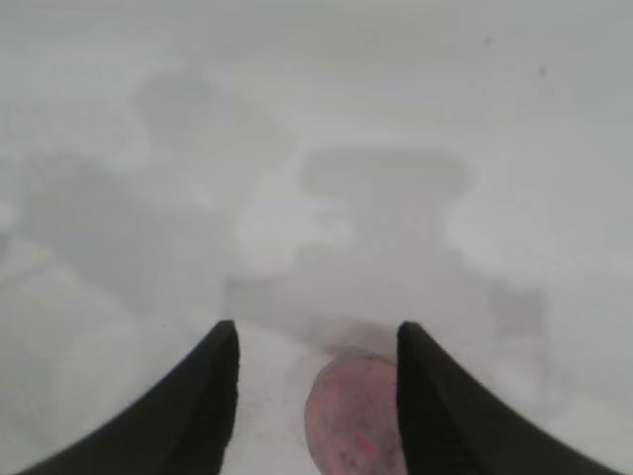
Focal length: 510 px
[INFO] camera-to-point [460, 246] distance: 25 centimeters
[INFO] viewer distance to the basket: no basket in view
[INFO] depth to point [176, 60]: 26 centimeters
